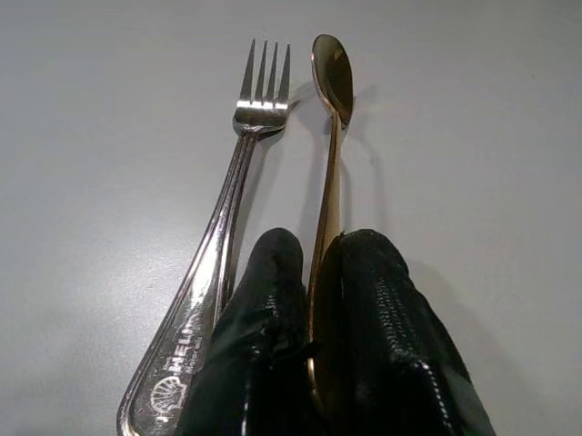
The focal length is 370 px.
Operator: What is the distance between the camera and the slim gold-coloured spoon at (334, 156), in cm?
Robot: 12.3
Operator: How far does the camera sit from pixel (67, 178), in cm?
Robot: 13.7
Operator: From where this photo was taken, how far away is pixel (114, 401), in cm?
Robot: 9.4
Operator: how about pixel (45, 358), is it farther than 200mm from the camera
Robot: nope
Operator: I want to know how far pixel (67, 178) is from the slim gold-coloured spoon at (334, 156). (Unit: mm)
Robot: 99
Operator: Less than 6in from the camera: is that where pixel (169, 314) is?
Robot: yep
